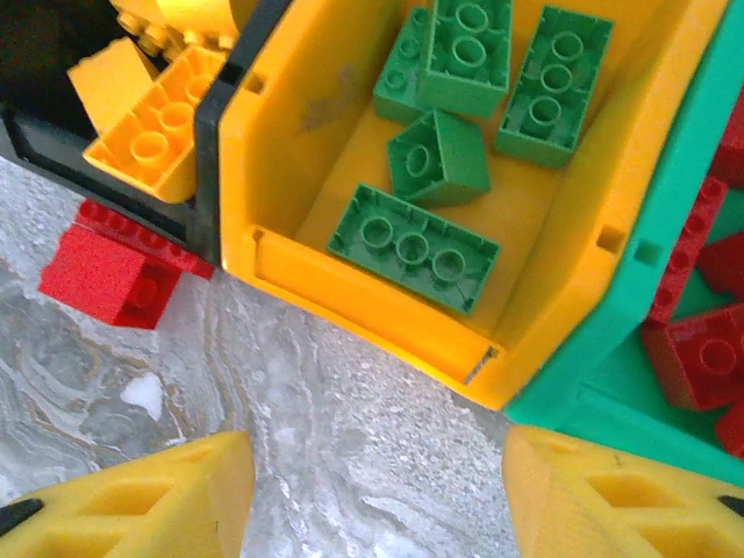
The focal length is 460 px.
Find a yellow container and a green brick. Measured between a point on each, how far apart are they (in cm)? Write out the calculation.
Yellow container: pixel (303, 136), depth ≈ 17.3 cm
Green brick: pixel (393, 238), depth ≈ 18.7 cm
Difference in the image plane ≈ 5.1 cm
Depth difference = 18.7 - 17.3 = 1.4 cm
Straight-line distance = √(difference in the image plane² + depth difference²) = √(5.1² + 1.4²) = 5.3 cm
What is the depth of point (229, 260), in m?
0.17
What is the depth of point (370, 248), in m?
0.18
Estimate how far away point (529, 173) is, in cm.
20.5
